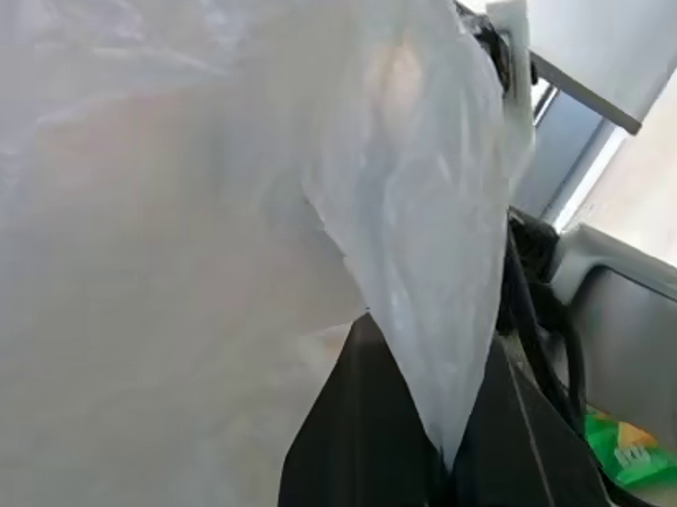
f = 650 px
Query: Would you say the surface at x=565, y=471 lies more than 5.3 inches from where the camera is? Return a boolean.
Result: false
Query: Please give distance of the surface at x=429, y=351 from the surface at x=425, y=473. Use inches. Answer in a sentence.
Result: In the real scene, the surface at x=429, y=351 and the surface at x=425, y=473 are separated by 0.5 inches, point to point.
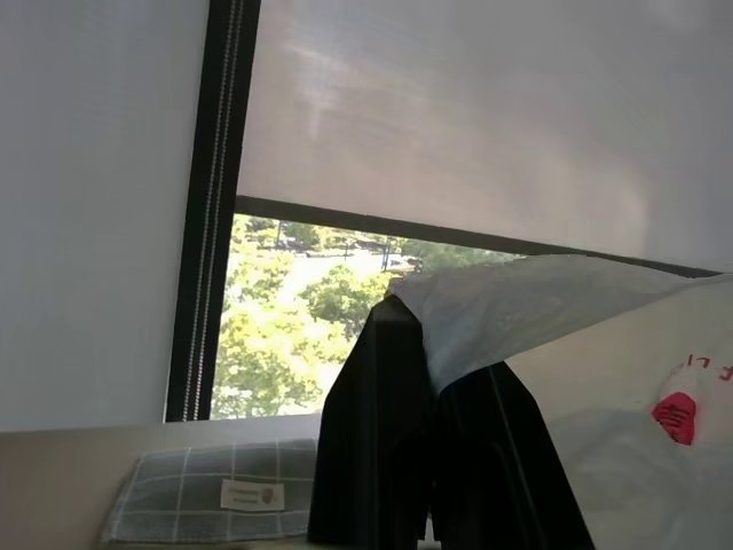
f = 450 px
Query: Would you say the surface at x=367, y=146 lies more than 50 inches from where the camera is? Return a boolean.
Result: false
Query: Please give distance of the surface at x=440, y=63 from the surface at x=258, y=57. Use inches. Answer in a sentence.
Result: In the real scene, the surface at x=440, y=63 and the surface at x=258, y=57 are separated by 12.5 inches, point to point.
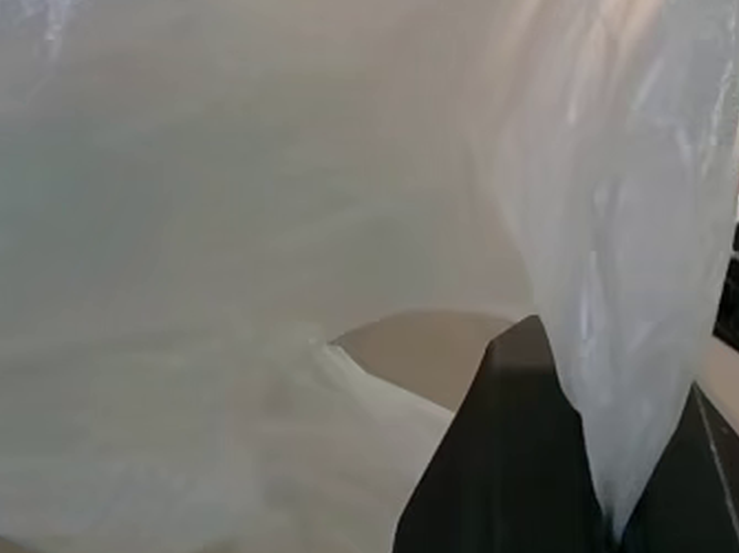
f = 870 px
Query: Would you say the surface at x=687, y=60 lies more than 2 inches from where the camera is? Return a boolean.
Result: true
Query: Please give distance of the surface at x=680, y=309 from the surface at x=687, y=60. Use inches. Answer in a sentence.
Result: In the real scene, the surface at x=680, y=309 and the surface at x=687, y=60 are separated by 0.8 inches, point to point.
